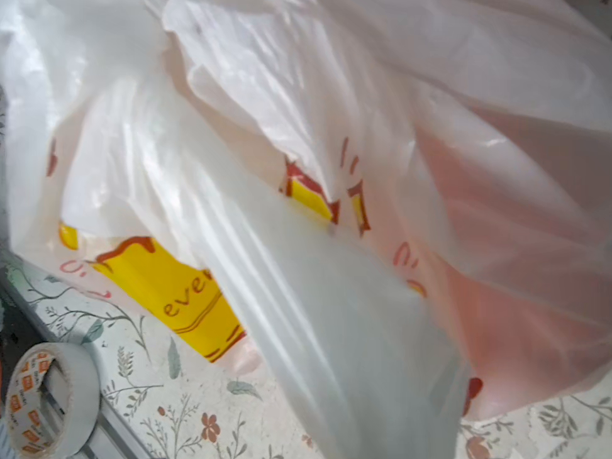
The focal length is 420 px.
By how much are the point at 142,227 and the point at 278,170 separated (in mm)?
40

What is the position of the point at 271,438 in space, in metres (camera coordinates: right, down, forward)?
(-0.022, 0.127, 0.272)

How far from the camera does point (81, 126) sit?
0.104 meters

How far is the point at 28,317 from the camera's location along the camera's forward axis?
0.432 m

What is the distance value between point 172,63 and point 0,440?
477 mm

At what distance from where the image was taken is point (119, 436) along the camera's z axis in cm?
34.3

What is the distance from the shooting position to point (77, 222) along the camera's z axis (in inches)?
4.32

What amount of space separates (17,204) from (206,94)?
0.224 ft

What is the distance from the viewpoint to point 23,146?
0.368 feet

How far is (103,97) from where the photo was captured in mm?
99

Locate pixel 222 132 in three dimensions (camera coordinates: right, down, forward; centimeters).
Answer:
(-1.8, -2.0, 9.5)

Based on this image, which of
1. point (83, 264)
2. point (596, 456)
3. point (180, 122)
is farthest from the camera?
point (596, 456)

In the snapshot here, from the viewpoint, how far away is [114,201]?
104 mm

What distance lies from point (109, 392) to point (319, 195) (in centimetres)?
33.9

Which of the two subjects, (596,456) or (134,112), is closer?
(134,112)

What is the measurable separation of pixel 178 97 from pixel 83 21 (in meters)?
0.030

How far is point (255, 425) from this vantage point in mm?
281

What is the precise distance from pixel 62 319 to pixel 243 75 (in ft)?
1.286

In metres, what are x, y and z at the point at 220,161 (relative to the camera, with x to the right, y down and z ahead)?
(-0.017, -0.012, 0.085)

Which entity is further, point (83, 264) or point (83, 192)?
point (83, 264)

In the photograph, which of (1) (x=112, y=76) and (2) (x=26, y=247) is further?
(2) (x=26, y=247)

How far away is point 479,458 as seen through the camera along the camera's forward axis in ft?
0.689

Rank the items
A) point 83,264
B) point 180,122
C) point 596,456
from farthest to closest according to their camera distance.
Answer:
point 596,456 > point 83,264 > point 180,122
